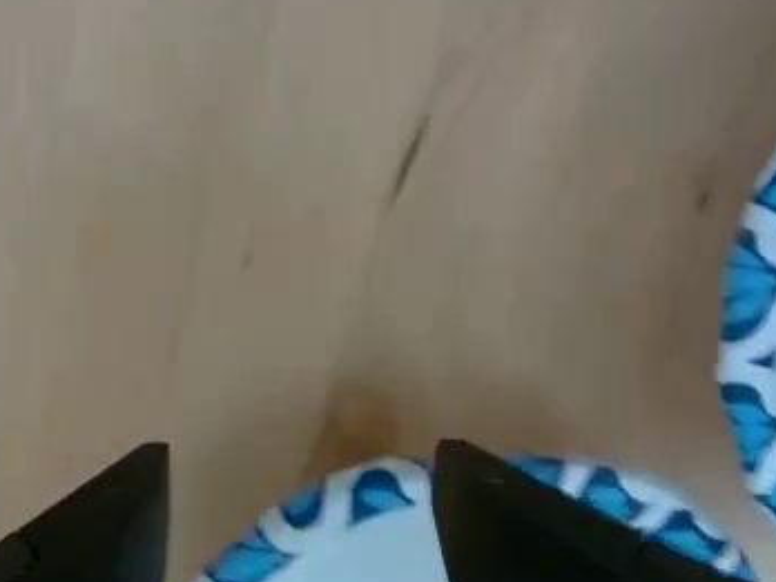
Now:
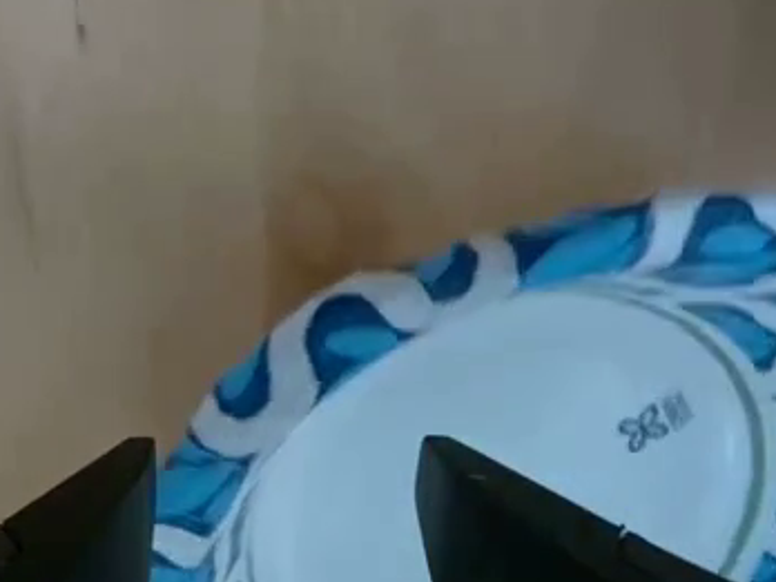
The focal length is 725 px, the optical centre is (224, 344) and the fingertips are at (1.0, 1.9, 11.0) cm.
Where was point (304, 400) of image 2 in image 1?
[338, 527]
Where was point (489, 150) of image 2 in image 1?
[474, 401]
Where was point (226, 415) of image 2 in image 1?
[287, 523]
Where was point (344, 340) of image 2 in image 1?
[373, 495]
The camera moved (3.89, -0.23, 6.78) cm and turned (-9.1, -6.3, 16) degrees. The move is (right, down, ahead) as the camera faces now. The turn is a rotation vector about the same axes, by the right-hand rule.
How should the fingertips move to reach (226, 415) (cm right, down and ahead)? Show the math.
In image 1: (287, 523)
Lens distortion: small
Corrected for the turn = (287, 523) rotated by (9.1, 6.3, -16) degrees = (396, 373)
Disparity in x = 396 - 226 = 170 px
Pixels from centre = 396 - 224 = 172 px
Depth = (focal length * move right - pixels from centre * move ahead) / disparity = (725 * 3.89 - 172 * 6.78) / 170 = (2820.25 - 1166.16) / 170 = 1654.09 / 170 = 9.7 cm
Right of the camera = (x - centre x) * depth / focal length = (226 - 224) * 9.7 / 725 = 0.0 cm
Down from the camera = (y - centre y) * depth / focal length = (415 - 344) * 9.7 / 725 = 0.9 cm
Offset = (right, down, depth) - fingertips = (0.0, 0.9, 9.7) - (1.0, 1.9, 11.0) = (-1.0, -1.0, -1.3) cm
Is that point where the fingertips would close? maybe
